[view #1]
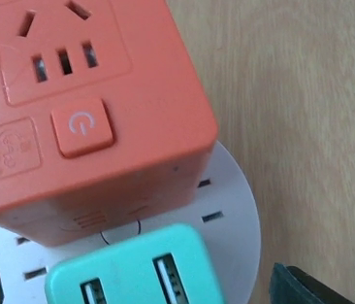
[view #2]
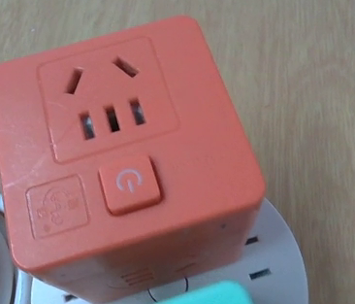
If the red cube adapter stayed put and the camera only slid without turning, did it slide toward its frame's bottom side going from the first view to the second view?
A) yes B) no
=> B)
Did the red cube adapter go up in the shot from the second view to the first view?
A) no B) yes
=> B)
